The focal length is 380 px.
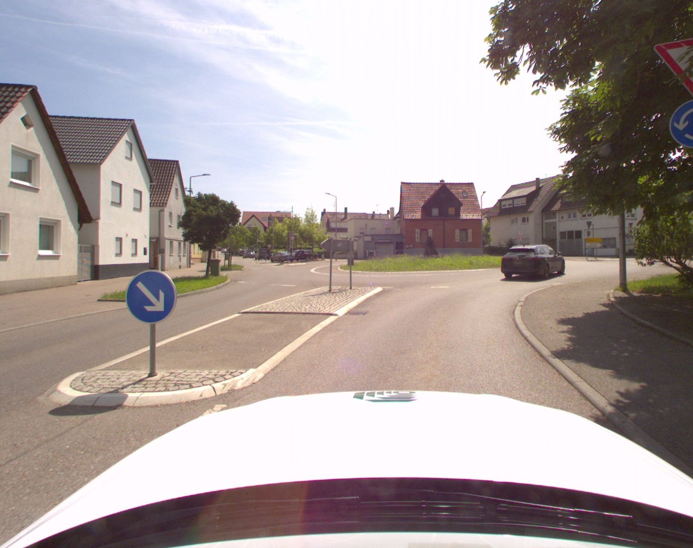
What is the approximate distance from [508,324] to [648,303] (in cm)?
329

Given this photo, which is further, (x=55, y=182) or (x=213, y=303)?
(x=55, y=182)

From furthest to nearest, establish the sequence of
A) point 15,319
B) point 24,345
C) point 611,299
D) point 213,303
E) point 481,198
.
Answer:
point 481,198 > point 213,303 > point 15,319 > point 611,299 > point 24,345

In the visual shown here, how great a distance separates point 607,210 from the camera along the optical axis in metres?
8.26

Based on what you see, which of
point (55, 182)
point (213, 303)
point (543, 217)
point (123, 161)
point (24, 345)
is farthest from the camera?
point (543, 217)

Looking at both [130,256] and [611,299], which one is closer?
[611,299]

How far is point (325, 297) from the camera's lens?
36.0ft

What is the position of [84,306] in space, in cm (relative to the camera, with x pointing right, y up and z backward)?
(-692, -83, -1098)

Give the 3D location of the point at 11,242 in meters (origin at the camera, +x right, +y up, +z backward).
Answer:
(-11.73, 1.18, -14.57)

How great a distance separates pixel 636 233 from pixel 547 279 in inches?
239

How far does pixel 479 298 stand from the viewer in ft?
33.4

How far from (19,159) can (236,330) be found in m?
13.9

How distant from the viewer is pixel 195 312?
380 inches

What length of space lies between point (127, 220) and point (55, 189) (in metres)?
6.66

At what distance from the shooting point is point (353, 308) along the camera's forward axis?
957 centimetres

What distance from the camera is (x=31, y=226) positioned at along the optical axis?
1547cm

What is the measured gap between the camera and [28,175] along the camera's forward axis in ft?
51.5

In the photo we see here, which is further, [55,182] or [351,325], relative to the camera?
[55,182]

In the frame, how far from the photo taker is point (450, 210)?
44828 mm

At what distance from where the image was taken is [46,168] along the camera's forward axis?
1608cm

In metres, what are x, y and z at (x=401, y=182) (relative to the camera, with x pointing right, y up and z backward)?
(7.51, 11.92, -48.61)

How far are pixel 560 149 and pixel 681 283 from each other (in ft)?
17.0

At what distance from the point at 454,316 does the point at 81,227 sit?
2020cm
